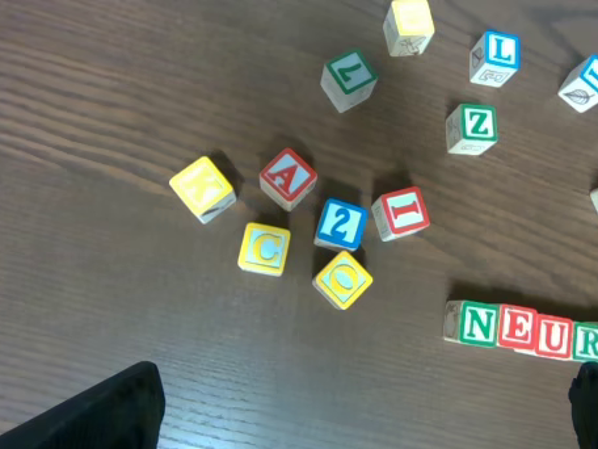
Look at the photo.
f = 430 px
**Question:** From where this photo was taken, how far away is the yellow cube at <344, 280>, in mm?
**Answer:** 290 millimetres, roughly.

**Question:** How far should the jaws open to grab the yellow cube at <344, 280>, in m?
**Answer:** About 0.032 metres.

